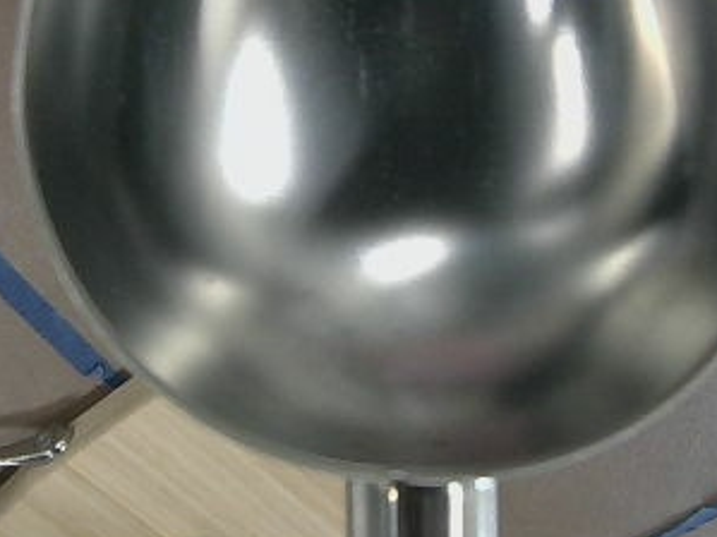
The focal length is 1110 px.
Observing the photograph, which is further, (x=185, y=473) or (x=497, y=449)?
(x=185, y=473)

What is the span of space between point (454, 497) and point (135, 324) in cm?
3.9

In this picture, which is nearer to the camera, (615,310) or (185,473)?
(615,310)

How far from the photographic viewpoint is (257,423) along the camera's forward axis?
0.121 m

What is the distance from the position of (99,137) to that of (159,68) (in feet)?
0.035

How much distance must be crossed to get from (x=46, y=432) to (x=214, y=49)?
0.940 feet

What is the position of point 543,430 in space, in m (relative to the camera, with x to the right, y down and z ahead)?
(0.020, 0.017, 0.121)

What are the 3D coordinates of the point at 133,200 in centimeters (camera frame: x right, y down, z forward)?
(-2.4, -0.7, 11.9)

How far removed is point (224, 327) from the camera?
0.391 feet

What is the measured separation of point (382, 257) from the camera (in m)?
0.115

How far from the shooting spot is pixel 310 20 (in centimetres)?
11.2

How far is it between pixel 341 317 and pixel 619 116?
0.037 m

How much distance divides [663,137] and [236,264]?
4.8 cm

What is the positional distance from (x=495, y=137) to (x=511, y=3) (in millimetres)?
14

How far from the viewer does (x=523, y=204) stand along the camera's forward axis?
0.382ft

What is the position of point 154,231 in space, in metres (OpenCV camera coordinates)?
(-0.022, -0.004, 0.119)

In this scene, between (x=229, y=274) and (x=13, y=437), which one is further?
(x=13, y=437)

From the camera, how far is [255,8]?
113mm

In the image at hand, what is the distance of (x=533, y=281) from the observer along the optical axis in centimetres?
11.8

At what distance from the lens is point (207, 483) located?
38.0 centimetres

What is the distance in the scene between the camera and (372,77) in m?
0.113
